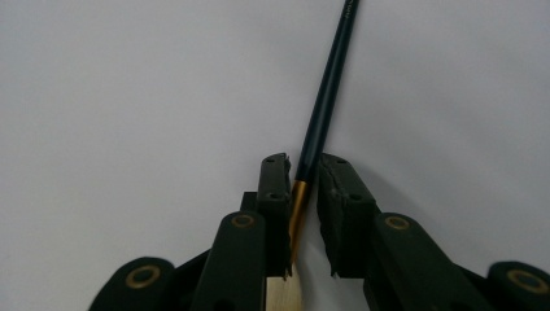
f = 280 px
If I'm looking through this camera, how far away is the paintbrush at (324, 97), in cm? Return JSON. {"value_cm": 11.5}
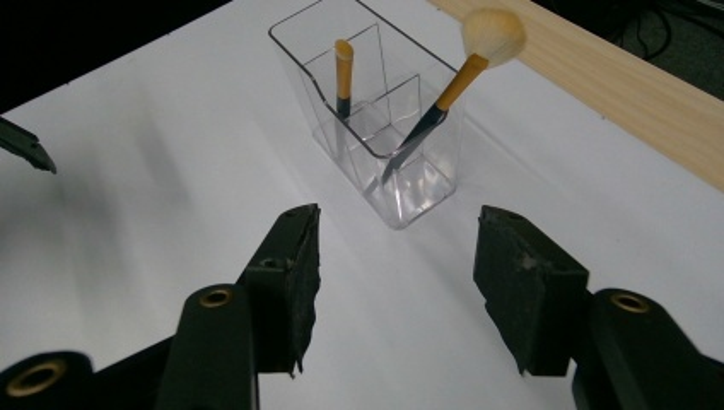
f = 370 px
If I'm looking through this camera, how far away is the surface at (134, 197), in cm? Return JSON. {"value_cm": 32.8}
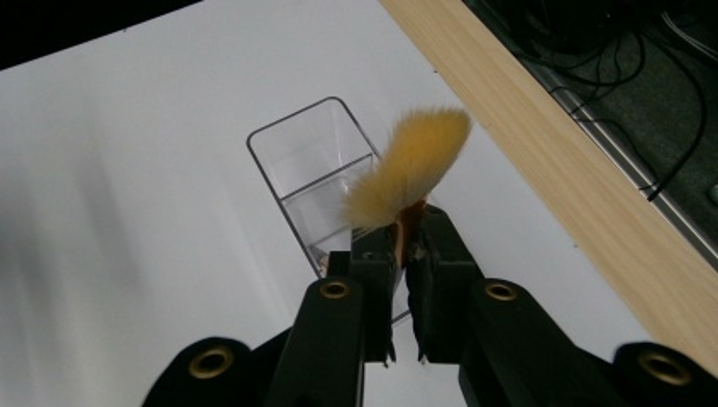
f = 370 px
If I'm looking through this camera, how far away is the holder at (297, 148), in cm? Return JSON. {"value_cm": 23.6}
